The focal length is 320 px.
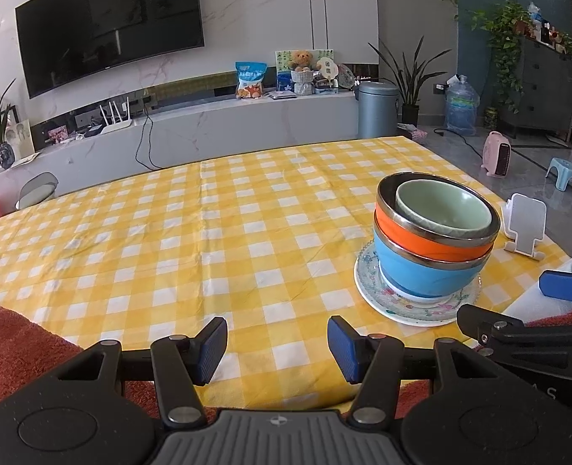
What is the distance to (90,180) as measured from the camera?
1677 millimetres

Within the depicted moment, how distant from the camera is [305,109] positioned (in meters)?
1.80

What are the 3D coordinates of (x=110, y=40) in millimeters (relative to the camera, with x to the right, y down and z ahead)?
(-1036, -1172, 1418)

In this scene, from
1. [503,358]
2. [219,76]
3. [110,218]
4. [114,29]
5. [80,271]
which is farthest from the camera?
[219,76]

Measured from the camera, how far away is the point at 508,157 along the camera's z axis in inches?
55.59

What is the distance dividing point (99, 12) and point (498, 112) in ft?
10.46

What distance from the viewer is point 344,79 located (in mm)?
1906

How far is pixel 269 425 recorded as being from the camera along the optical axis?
0.181 feet

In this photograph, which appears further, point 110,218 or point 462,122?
point 462,122

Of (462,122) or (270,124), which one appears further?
(462,122)

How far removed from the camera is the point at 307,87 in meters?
1.84

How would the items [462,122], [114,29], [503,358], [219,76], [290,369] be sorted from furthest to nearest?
[462,122], [219,76], [114,29], [290,369], [503,358]

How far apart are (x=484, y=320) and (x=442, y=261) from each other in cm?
11.2

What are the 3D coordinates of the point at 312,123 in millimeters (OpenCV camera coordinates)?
(164, -670, 1857)

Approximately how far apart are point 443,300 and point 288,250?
0.20 m

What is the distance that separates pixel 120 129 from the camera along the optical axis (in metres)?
1.59

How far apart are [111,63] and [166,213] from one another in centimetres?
164.6

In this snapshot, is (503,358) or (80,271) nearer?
(503,358)

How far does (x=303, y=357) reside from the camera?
28.1 centimetres

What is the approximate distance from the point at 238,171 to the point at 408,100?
6.054 ft

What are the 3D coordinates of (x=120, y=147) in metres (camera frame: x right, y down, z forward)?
(-0.976, -0.516, 1.638)

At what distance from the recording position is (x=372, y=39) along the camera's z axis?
73.07 inches

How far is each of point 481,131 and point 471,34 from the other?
85.9 cm
